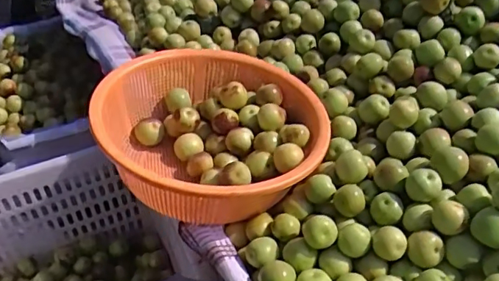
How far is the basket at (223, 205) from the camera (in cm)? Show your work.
Edges: (92, 134), (331, 134)
Actual size ~ 28.6 cm
Size in pixels = 331 - 92 = 239 px
Focal length ~ 520 px
Depth = focal length * actual size / size in pixels = 520 * 28.6 / 239 = 62.2 cm
